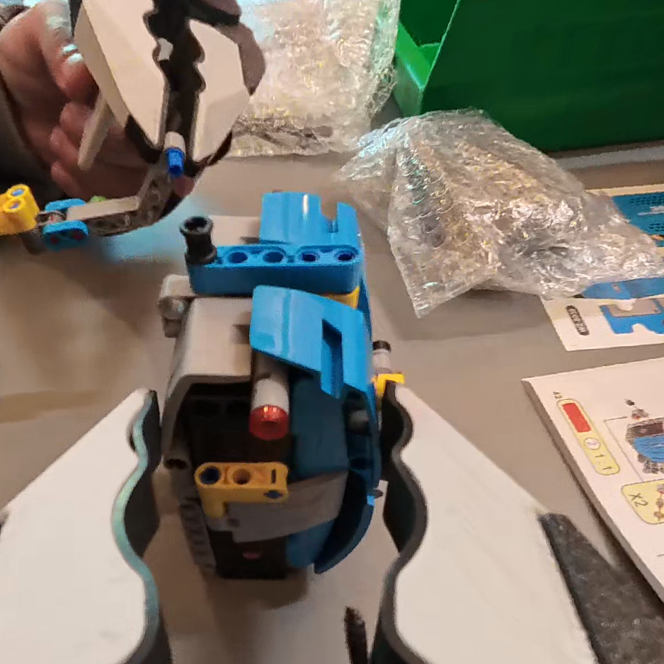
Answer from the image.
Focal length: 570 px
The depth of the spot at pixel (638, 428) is 247 mm.
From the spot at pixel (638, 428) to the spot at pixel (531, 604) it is 201 mm.
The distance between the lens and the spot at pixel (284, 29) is 425 mm.
